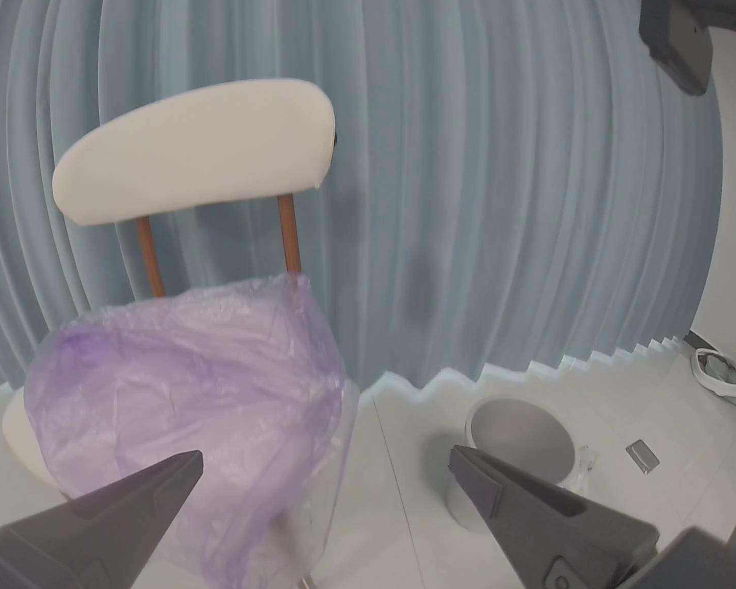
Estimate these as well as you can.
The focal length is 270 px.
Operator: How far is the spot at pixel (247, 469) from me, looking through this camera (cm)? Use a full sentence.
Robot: The distance from the camera to the spot at pixel (247, 469) is 14.2cm.
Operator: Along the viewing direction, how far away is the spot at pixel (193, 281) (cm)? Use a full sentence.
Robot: Along the camera's viewing axis, the spot at pixel (193, 281) is 54.6cm out.
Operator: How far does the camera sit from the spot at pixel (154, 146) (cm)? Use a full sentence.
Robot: Along the camera's viewing axis, the spot at pixel (154, 146) is 30.6cm out.
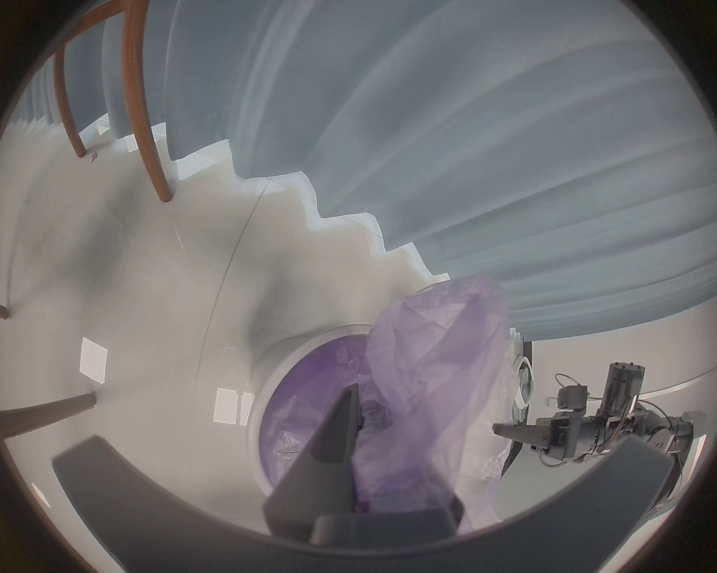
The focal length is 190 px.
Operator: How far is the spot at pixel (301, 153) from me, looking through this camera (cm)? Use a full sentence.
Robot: The distance from the camera to the spot at pixel (301, 153) is 34.6cm.
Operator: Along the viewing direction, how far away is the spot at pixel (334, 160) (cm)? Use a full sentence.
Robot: Along the camera's viewing axis, the spot at pixel (334, 160) is 33.7cm out.
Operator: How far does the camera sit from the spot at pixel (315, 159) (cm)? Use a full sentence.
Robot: Along the camera's viewing axis, the spot at pixel (315, 159) is 37.3cm out.
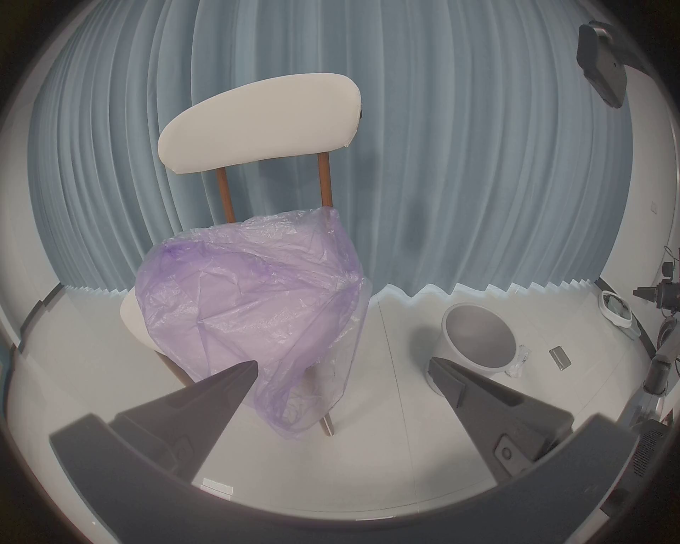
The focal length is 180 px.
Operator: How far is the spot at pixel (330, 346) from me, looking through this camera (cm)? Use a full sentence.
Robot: The distance from the camera to the spot at pixel (330, 346) is 16.8cm.
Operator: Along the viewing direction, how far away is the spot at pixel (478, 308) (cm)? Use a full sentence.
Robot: Along the camera's viewing axis, the spot at pixel (478, 308) is 46.1cm out.
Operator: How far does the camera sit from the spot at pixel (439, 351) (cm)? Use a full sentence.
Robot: Along the camera's viewing axis, the spot at pixel (439, 351) is 42.7cm out.
